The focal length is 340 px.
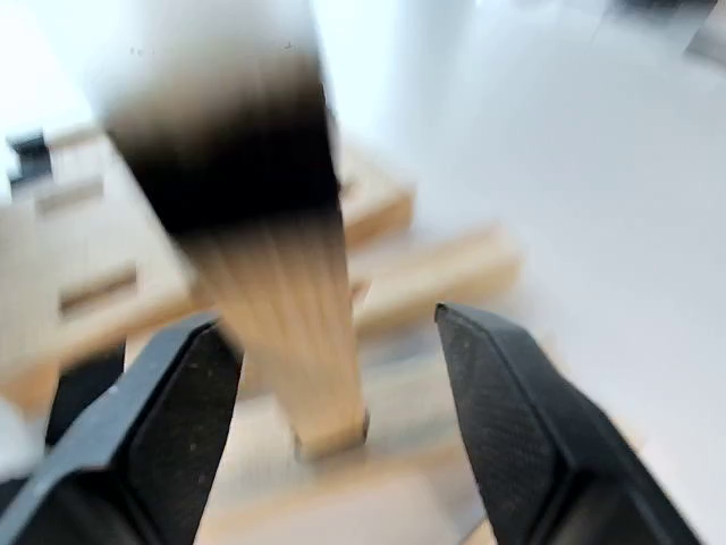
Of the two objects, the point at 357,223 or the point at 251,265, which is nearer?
the point at 251,265

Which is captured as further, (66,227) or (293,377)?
(66,227)

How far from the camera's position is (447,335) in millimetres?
87

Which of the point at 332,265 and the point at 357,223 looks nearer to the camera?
the point at 332,265

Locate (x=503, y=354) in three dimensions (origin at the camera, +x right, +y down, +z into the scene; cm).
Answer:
(2.7, 1.2, 6.5)

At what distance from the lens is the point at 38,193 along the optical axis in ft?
0.79

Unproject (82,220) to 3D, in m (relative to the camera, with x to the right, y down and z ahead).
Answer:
(-0.177, -0.046, 0.221)

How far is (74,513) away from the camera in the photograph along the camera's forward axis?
0.169 feet

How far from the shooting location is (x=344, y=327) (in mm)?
78

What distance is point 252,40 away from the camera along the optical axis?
0.05m

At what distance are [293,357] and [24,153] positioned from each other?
375mm

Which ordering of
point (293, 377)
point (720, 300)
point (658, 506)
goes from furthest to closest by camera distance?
point (720, 300) > point (293, 377) > point (658, 506)

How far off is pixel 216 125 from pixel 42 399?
0.17m

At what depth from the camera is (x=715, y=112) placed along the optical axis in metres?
0.41

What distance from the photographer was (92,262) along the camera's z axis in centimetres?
19.9

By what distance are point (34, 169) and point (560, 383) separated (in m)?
0.38

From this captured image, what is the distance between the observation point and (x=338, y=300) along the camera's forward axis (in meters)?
0.07

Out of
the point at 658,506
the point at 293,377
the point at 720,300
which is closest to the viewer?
the point at 658,506

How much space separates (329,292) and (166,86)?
0.04 m

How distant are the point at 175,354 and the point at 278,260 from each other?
28 mm

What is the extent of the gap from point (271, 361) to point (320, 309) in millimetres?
19

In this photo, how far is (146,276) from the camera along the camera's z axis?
0.19 metres

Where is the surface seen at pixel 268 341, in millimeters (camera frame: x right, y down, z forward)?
(-19, 11, 75)
